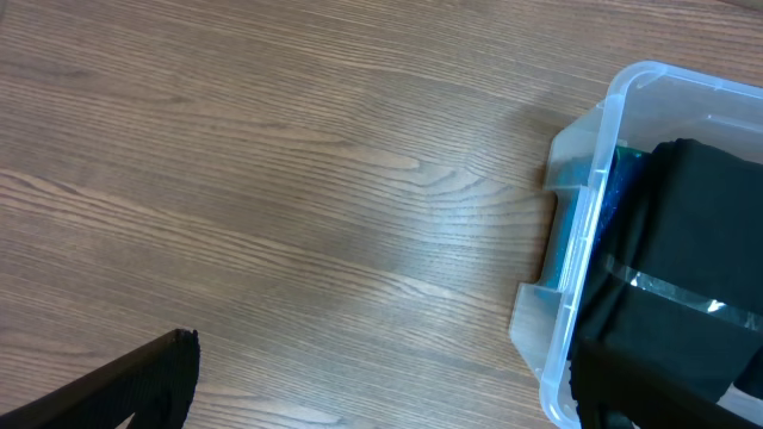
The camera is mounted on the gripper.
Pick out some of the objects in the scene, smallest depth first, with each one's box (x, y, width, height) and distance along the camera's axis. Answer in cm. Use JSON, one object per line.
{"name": "clear plastic bin", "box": [510, 62, 253, 366], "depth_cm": 32.1}
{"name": "black folded cloth", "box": [570, 139, 193, 264], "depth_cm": 32.2}

